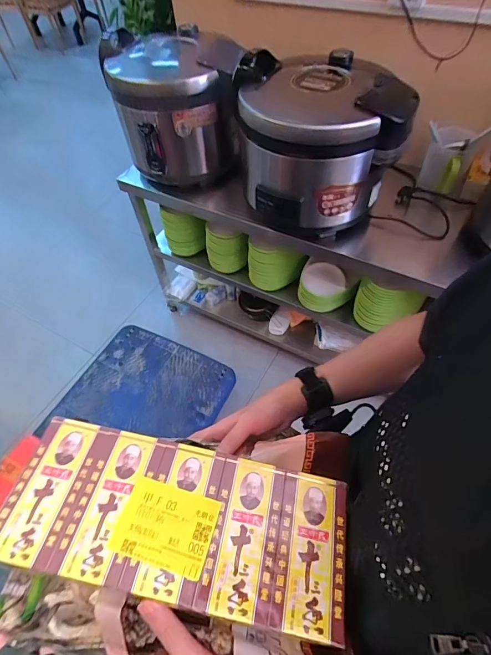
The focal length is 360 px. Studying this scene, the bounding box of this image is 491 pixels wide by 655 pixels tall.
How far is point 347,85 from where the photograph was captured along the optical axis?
0.816 meters

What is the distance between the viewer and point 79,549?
28.5cm

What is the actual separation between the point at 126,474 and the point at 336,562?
0.646 ft

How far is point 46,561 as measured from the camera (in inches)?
11.00

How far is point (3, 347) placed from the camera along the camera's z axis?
176.6 centimetres

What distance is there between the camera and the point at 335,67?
34.96 inches

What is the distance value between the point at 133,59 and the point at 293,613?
1601 millimetres

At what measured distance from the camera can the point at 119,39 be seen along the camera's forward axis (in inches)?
46.57

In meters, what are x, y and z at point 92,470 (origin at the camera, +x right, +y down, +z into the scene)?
(-0.140, 0.131, 0.324)

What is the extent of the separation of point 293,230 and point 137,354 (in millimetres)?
955

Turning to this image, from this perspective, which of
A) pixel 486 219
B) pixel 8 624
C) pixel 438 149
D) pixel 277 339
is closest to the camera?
pixel 8 624

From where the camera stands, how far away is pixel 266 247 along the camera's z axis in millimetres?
1194

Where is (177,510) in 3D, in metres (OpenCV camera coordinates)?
(-0.059, 0.159, 0.309)

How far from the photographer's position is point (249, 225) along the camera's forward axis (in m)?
1.152

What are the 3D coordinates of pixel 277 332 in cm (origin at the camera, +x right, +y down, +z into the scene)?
(14.8, 2.2, 165.5)

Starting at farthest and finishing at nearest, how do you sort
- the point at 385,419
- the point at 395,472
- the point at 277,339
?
the point at 277,339
the point at 385,419
the point at 395,472

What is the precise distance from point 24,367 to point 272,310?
4.073 feet

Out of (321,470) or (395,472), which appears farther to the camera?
(321,470)

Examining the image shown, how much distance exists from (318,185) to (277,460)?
715 mm

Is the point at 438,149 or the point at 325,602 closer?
the point at 325,602

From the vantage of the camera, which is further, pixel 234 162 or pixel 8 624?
pixel 234 162

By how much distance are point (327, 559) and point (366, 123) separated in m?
0.809

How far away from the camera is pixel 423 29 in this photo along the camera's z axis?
836 millimetres
